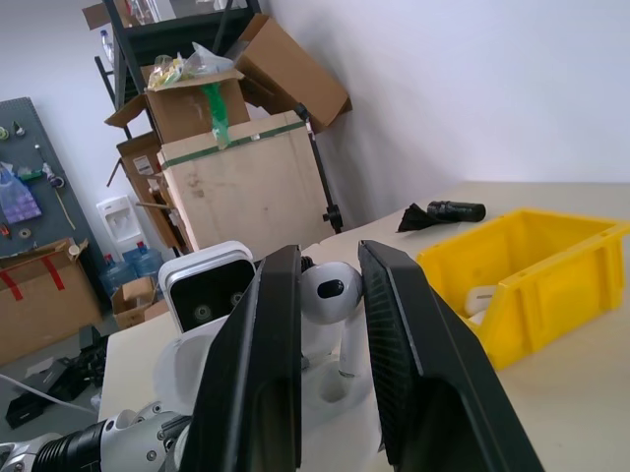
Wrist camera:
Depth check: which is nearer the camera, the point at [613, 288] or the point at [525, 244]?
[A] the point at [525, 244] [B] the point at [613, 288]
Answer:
B
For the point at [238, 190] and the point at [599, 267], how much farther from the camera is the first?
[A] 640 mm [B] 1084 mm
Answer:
A
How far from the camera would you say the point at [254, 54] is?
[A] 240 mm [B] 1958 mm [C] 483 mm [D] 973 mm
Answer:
D
